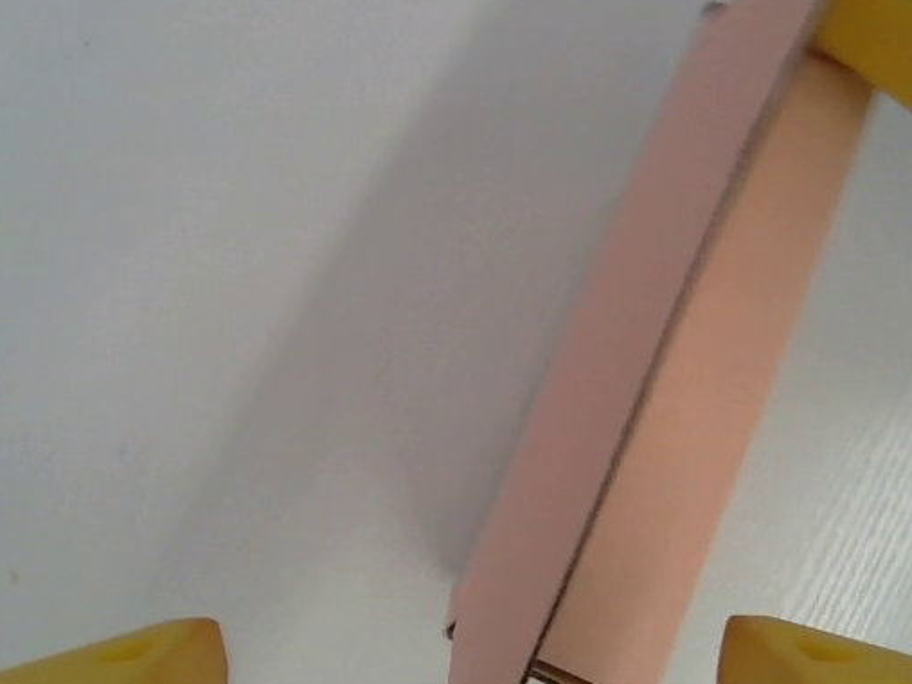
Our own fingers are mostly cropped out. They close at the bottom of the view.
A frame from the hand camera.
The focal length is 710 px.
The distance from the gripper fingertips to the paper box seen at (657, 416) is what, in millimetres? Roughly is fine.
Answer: 68 millimetres
